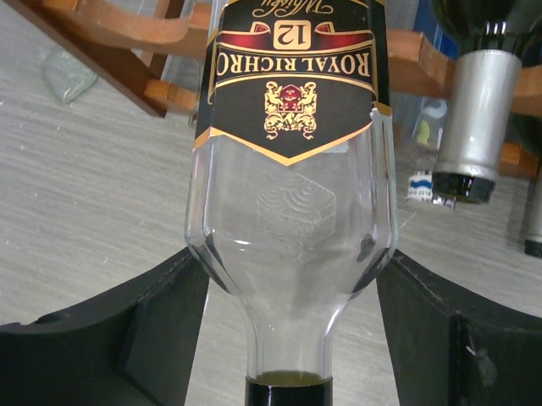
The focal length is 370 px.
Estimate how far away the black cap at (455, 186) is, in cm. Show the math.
Physical size ≈ 2.6 cm
Edge pixels: (432, 182), (491, 193)
Apparent size = √((491 − 432)² + (193 − 182)²) = 60 px
Distance from the camera = focal length × physical size / apparent size = 370 × 2.6 / 60 = 16.0 cm
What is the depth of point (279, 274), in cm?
10.7
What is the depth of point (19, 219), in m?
0.356
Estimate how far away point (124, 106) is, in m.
0.363
